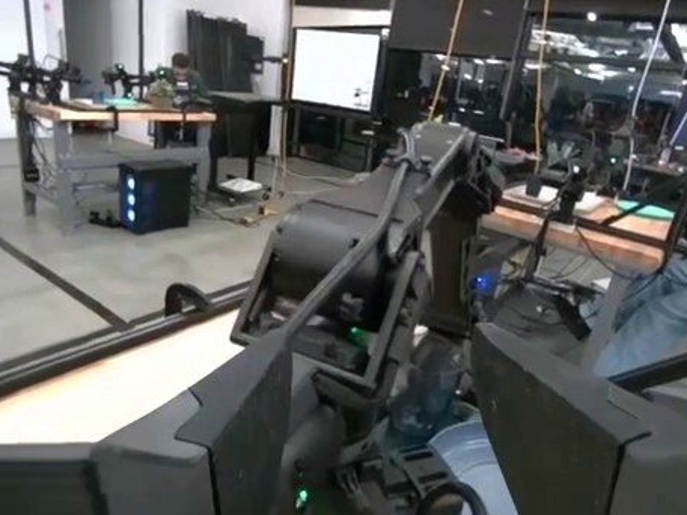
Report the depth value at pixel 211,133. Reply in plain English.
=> The distance from the camera to pixel 211,133 is 12.5 ft.
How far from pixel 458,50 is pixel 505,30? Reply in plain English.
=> Between pixel 505,30 and pixel 458,50, the distance is 1.3 ft.
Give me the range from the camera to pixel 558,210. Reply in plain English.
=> The estimated depth of pixel 558,210 from the camera is 6.0 ft.
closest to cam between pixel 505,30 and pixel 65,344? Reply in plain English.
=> Between pixel 65,344 and pixel 505,30, the nearer to the camera turns out to be pixel 65,344.
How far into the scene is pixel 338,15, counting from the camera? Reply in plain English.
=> The distance from the camera to pixel 338,15 is 16.0 ft.
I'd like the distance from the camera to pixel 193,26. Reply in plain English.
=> Pixel 193,26 appears at a camera distance of 15.0 ft.
